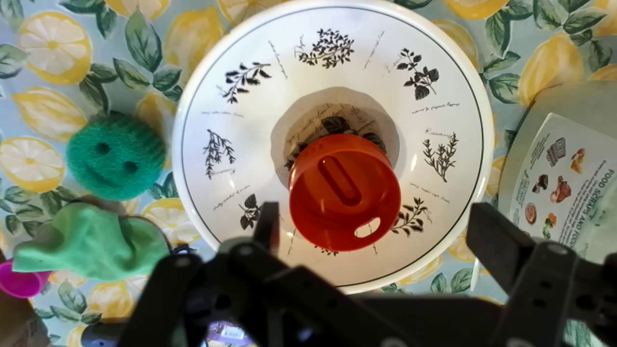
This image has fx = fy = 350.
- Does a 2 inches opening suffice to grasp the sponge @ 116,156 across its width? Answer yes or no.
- No
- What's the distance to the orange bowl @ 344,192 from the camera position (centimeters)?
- 43.0 centimeters
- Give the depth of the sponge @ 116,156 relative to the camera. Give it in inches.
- 15.5 inches
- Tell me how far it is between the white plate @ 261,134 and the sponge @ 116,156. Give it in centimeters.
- 16.1 centimeters
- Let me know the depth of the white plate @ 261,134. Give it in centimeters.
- 41.1 centimeters
